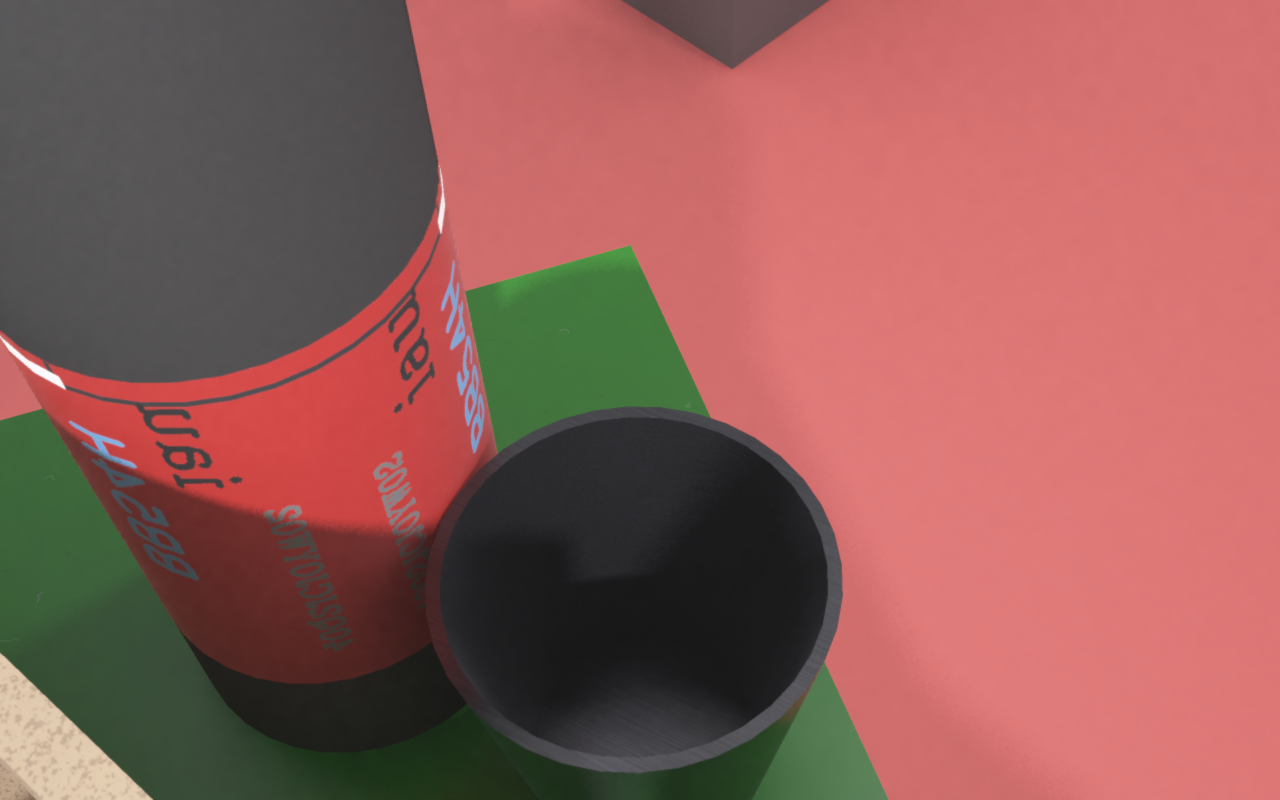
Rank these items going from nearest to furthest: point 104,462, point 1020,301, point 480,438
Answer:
point 104,462, point 480,438, point 1020,301

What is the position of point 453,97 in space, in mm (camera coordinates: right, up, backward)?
(-224, 363, -1750)

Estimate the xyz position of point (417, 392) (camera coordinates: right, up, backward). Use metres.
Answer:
(-0.043, 0.001, -0.284)

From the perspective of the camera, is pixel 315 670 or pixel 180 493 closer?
pixel 180 493

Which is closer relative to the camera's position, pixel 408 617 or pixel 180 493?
pixel 180 493

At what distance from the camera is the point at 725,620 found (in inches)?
14.36

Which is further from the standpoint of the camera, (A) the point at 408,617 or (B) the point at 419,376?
(A) the point at 408,617

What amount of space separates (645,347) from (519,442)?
13.0 centimetres

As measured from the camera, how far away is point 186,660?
0.39 metres

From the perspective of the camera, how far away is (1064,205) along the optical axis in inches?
63.30

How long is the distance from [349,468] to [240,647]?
7.2 centimetres

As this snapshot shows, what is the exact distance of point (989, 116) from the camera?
1697 mm

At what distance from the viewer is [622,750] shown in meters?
0.36

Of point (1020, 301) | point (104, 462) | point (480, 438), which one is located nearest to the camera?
point (104, 462)

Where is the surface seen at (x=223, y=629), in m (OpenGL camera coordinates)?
(-0.092, -0.051, -0.323)

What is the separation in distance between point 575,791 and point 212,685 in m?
0.13

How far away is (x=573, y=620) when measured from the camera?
36.9 centimetres

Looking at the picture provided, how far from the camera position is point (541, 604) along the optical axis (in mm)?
356

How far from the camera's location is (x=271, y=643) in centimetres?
32.4

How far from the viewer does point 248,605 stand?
310 mm

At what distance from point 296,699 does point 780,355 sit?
1177 mm

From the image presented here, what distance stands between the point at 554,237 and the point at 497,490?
1301mm

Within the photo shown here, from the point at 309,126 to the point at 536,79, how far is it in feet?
5.19
